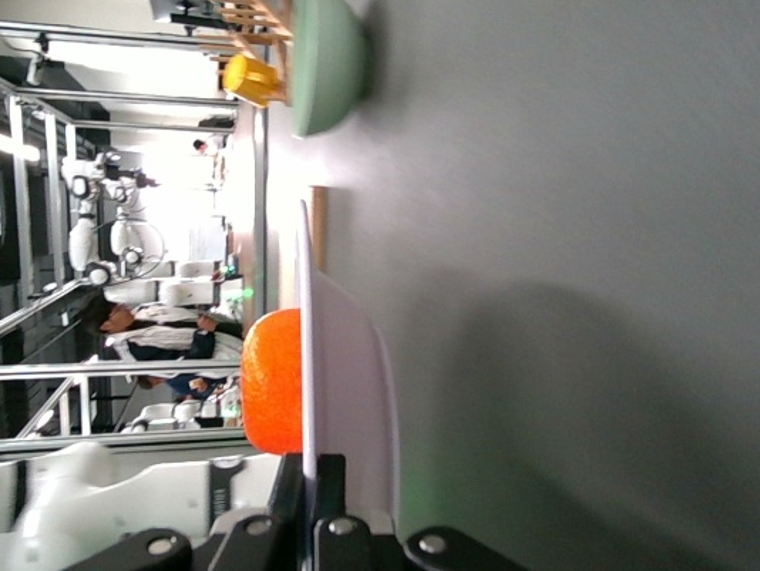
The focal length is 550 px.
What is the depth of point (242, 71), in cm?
91.6
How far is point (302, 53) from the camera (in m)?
0.537
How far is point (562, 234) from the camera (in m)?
0.215
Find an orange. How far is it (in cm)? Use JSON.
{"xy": [273, 380], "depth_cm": 21.7}
